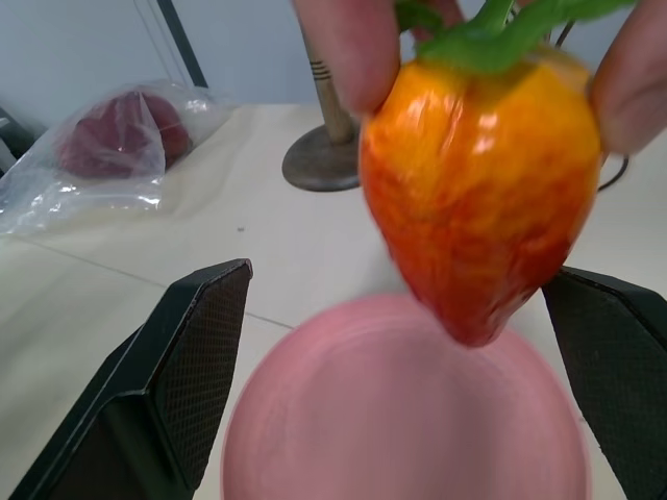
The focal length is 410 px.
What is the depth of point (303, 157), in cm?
53.1
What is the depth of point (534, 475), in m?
0.22
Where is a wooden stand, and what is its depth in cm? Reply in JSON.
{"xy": [320, 161], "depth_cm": 51.0}
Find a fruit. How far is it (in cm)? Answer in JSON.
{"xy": [480, 164], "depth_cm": 7.4}
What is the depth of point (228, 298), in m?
0.09
